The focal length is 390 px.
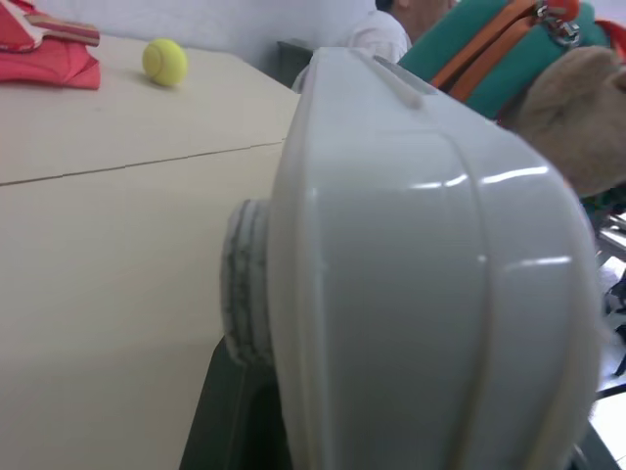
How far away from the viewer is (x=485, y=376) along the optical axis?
0.168 feet

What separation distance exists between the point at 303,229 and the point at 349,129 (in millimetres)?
25

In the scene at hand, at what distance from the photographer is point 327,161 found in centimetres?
5.9

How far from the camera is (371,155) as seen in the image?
0.060 m

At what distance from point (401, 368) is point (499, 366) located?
13mm

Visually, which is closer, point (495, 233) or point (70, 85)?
point (495, 233)

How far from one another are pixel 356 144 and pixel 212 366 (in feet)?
0.147

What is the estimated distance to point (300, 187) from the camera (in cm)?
5.5

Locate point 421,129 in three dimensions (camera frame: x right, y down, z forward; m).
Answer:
(0.019, -0.019, 0.069)

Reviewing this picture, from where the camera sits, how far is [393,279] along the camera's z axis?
0.167 feet

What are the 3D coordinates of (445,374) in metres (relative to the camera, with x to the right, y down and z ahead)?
(0.018, 0.018, 0.051)

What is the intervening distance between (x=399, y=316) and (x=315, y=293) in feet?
0.038

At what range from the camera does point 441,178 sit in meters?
0.056

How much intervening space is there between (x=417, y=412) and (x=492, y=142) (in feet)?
0.148

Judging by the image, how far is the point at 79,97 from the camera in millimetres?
414

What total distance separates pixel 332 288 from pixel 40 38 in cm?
54.1

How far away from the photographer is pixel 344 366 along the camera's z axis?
0.051 m

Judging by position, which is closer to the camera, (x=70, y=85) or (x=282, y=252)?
(x=282, y=252)

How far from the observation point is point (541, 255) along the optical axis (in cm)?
5.3

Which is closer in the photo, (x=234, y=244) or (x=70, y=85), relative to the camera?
(x=234, y=244)

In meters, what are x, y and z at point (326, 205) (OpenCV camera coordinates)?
(0.002, -0.004, 0.053)
